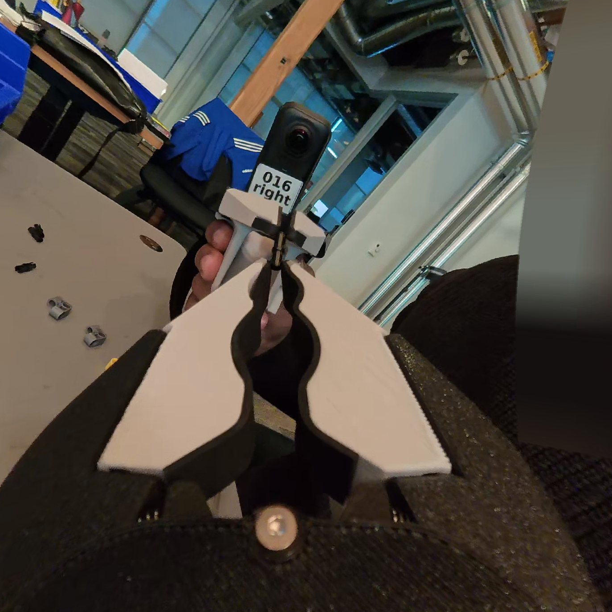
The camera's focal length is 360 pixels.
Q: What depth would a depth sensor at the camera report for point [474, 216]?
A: That's 2.96 m.
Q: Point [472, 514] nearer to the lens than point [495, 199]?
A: yep
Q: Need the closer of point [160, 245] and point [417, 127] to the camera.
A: Point [160, 245] is the nearer one.
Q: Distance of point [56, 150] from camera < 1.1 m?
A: nope
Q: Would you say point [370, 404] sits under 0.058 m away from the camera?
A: nope
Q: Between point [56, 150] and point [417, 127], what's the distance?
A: About 3.49 m, straight-line.
